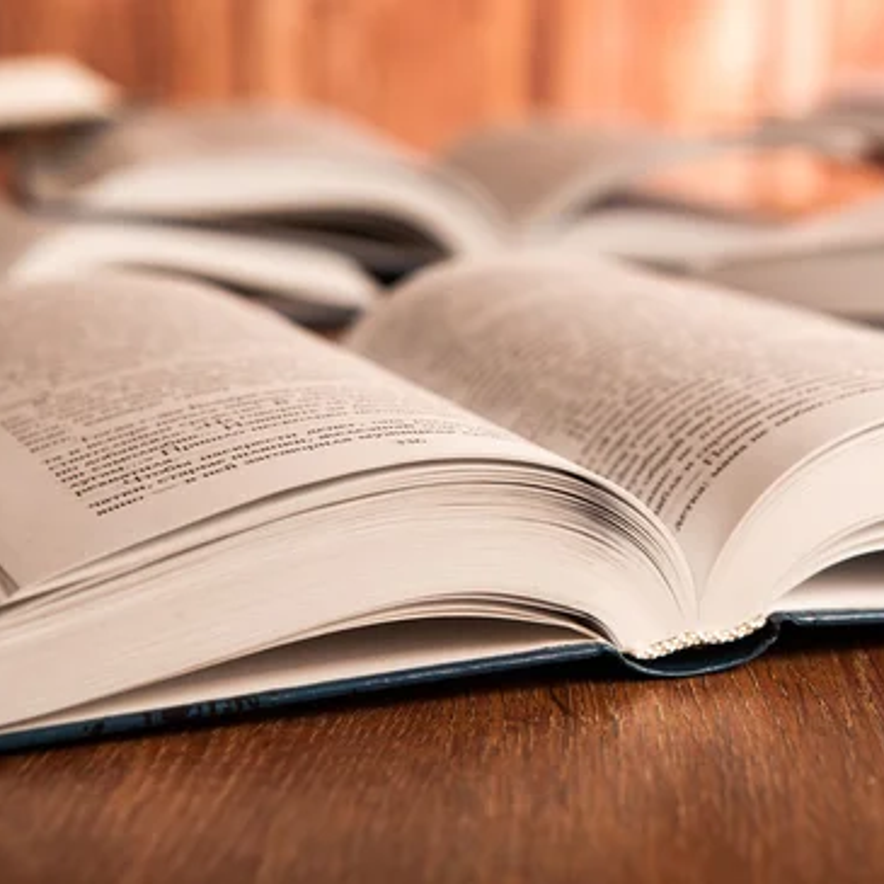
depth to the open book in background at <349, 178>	86 cm
